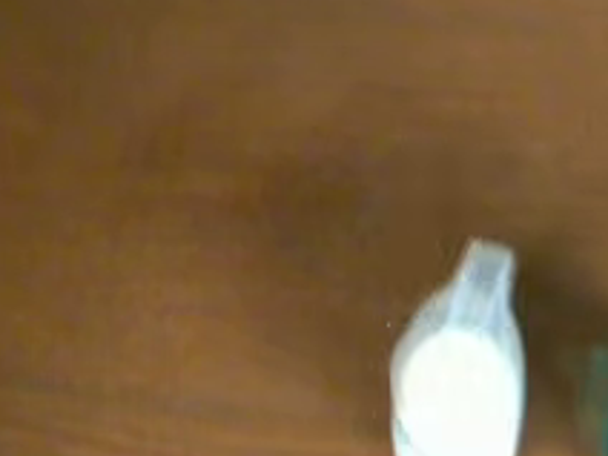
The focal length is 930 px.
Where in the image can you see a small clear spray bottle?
(454, 380)

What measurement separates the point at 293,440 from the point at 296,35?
20.6cm

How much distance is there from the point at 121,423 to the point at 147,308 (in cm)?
5.7

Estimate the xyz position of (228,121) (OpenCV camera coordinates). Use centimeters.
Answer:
(-3.7, -5.3, 48.4)

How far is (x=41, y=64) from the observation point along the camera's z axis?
51.4 centimetres

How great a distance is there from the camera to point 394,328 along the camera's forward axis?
1.437 feet

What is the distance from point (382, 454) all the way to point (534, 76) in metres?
0.199

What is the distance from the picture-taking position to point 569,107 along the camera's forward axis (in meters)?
0.451

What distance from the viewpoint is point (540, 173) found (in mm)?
445

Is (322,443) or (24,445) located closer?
(322,443)

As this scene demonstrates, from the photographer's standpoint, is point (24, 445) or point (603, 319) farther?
point (24, 445)

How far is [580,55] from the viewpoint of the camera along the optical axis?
0.457m

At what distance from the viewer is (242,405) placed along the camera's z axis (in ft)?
1.449

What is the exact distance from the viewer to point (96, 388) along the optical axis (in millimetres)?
458

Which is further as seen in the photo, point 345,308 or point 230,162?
point 230,162

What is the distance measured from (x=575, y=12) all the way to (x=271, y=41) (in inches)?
6.10

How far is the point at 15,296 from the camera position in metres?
0.480

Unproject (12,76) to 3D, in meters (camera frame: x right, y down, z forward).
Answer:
(-0.152, -0.079, 0.516)
